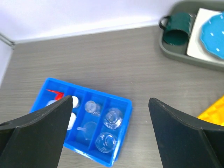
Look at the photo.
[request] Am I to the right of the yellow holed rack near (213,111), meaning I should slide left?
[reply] No.
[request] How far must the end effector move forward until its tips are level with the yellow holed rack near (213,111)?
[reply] About 12.0 cm, forward only.
